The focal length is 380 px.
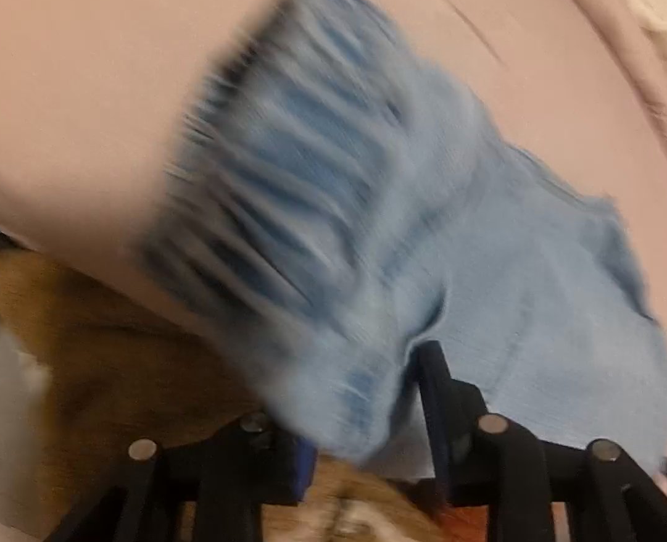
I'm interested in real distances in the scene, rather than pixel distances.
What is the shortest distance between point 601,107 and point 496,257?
36.0 cm

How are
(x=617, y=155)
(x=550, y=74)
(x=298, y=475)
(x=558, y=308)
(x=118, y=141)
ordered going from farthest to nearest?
(x=617, y=155)
(x=550, y=74)
(x=558, y=308)
(x=118, y=141)
(x=298, y=475)

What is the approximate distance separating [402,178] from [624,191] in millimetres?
368

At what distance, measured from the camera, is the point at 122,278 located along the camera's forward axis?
11.0 cm

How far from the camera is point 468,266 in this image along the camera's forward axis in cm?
15.5

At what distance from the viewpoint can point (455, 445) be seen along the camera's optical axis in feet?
0.231

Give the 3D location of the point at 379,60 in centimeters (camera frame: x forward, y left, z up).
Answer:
(14.8, -1.8, 9.3)

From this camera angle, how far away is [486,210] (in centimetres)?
16.4

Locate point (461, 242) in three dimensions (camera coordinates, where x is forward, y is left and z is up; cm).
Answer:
(15.4, -5.4, 1.2)

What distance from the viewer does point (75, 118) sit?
10.5cm

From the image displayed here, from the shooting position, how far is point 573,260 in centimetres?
19.8

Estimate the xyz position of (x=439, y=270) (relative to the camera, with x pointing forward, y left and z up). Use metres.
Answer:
(0.144, -0.041, 0.000)

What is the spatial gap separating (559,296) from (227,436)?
191 mm

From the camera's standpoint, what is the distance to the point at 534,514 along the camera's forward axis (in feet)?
0.154

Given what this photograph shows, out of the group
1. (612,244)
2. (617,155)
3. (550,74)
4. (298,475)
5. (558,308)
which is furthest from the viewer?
(617,155)

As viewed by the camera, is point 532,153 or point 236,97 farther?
point 532,153

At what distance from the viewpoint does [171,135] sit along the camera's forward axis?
12.2 cm

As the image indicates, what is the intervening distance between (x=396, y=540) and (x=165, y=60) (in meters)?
0.302

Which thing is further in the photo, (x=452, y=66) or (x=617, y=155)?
(x=617, y=155)

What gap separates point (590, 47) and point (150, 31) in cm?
56.3

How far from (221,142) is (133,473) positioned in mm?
96

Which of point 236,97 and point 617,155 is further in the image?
point 617,155

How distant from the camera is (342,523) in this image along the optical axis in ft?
0.623
